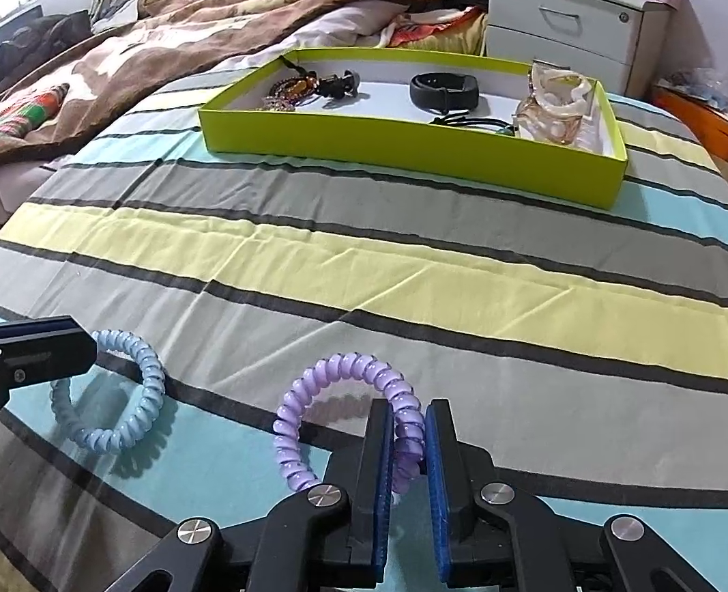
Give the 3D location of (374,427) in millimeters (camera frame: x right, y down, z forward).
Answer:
(2, 33, 101)

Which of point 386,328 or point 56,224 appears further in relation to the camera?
point 56,224

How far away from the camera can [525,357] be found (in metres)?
0.148

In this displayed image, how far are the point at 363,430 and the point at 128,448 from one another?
9.0 centimetres

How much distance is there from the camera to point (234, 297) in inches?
7.08

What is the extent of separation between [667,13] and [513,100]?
1008 mm

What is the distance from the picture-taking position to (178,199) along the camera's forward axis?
0.238m

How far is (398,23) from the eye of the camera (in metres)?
0.832

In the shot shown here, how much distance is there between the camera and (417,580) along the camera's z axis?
101 millimetres

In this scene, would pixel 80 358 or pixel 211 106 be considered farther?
pixel 211 106

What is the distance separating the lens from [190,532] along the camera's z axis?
65 mm

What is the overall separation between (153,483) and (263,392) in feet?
0.177

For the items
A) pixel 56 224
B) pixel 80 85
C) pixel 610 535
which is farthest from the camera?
pixel 80 85

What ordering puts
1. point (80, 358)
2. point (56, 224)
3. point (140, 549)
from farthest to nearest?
point (56, 224) → point (80, 358) → point (140, 549)

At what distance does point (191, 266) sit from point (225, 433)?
93 millimetres

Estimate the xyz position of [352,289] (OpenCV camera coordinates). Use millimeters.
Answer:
(-5, -3, 177)

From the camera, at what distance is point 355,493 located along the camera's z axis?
0.258 feet

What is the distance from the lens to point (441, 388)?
0.143 meters

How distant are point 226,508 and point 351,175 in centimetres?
18.5

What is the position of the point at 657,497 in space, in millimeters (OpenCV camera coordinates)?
(97, 68, 104)

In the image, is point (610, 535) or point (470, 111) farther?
point (470, 111)

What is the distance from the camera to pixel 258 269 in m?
0.190

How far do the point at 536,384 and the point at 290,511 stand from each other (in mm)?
103
